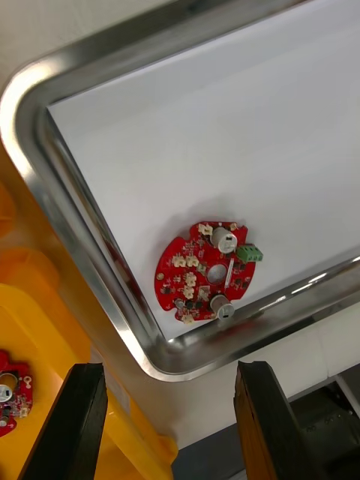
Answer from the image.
> Determine the physical width of the circuit board at pixel (189, 277). Use mm. Use a full sentence.
Side to side, the width of the circuit board at pixel (189, 277) is about 89 millimetres.
> Estimate depth: the circuit board at pixel (189, 277). Use mm. Use a full sentence.
The camera sees the circuit board at pixel (189, 277) at a depth of 232 millimetres.
